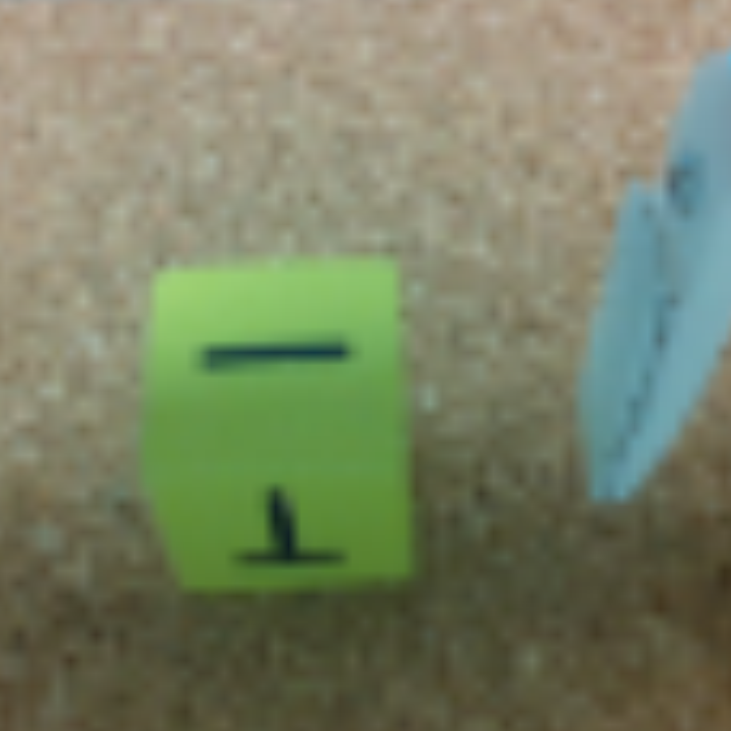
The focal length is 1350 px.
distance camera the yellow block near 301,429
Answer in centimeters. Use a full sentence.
The z-distance from the camera to the yellow block near 301,429 is 16.3 cm.
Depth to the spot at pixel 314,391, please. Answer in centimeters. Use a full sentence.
In this image, the depth of the spot at pixel 314,391 is roughly 16.3 cm.
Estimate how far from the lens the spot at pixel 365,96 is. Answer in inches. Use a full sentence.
The distance between the lens and the spot at pixel 365,96 is 10.2 in.
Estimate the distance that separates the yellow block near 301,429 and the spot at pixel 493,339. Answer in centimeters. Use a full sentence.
The distance of the yellow block near 301,429 from the spot at pixel 493,339 is about 6.9 cm.
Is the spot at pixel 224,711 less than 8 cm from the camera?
No.
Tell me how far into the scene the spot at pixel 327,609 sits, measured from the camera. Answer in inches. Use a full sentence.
Along the camera's viewing axis, the spot at pixel 327,609 is 7.7 in out.
